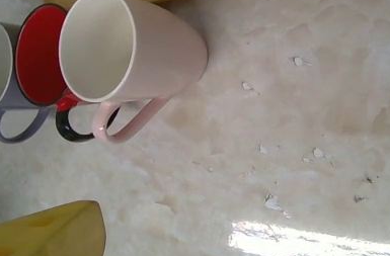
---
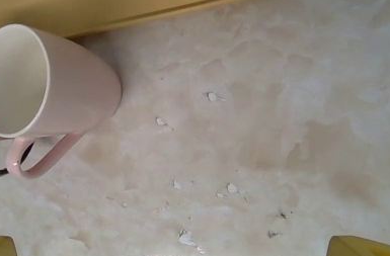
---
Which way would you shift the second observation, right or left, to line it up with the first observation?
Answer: right
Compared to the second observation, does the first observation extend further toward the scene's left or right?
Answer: left
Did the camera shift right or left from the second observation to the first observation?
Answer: left
